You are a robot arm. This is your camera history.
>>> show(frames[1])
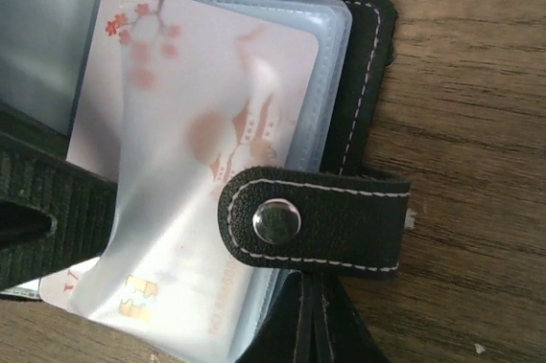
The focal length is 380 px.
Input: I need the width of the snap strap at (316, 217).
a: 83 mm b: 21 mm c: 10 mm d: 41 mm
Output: b
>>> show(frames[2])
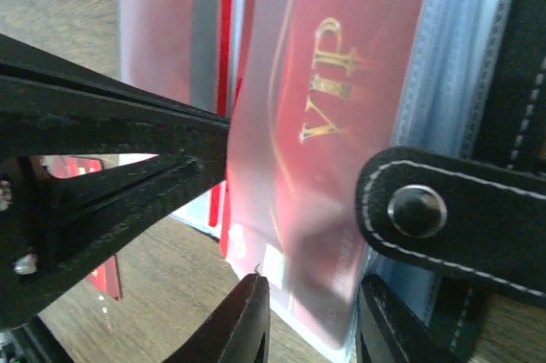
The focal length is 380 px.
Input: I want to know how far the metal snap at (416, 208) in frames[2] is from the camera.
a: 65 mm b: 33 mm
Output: a
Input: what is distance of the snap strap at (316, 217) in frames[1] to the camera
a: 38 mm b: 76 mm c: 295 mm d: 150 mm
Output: b
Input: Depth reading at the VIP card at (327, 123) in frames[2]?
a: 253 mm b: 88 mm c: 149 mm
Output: b
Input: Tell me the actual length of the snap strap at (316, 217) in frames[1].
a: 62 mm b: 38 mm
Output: b
